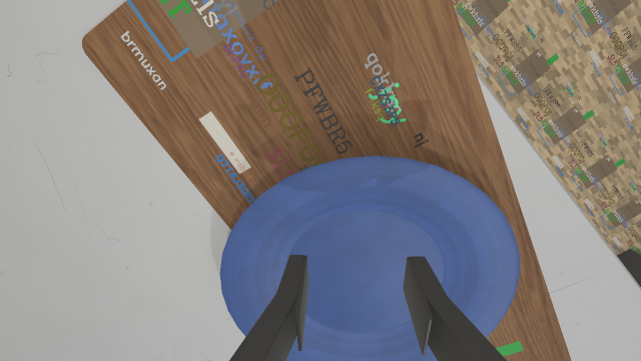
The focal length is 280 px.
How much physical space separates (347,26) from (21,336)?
17.56 inches

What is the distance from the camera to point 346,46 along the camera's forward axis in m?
0.174

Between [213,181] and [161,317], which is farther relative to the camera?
[161,317]

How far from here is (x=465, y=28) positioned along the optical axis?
83.5 centimetres

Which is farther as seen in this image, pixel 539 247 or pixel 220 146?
pixel 539 247

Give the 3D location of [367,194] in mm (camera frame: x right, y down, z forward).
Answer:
(34, 10, 205)

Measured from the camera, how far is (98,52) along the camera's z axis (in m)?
0.180

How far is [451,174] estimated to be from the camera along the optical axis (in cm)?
18.5

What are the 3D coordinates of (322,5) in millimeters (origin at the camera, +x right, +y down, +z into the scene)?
(1, -104, 166)

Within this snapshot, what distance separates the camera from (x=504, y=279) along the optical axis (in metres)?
0.222

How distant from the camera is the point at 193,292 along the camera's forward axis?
0.266 metres

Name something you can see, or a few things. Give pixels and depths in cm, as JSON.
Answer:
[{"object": "plate", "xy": [369, 253], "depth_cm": 23.4}]

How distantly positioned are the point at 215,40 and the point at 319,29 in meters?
0.066

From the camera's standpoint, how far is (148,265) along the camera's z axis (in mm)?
254

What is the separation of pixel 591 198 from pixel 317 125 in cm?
133.4

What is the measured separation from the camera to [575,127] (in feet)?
3.101

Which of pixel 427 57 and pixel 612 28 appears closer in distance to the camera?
pixel 427 57

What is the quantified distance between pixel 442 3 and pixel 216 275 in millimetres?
269
